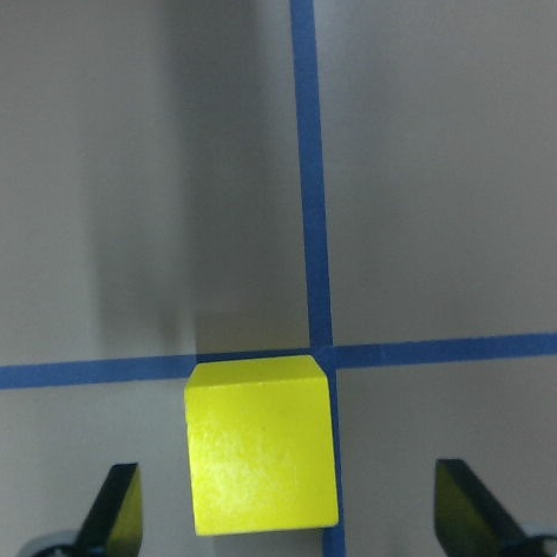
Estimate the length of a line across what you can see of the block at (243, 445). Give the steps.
Actual size: about 4.9 cm
Opposite edges: (189, 450), (332, 439)
Size in the image = sqrt((332 - 189)^2 + (450 - 439)^2) = 143 px
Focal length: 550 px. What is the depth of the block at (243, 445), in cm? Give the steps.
Depth = focal length * actual size / size in the image = 550 * 4.9 / 143 = 18.8 cm
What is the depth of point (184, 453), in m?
0.236
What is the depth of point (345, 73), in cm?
23.0
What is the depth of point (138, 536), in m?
0.146
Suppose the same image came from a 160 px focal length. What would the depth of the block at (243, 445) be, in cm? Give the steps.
Depth = focal length * actual size / size in the image = 160 * 4.9 / 143 = 5.5 cm
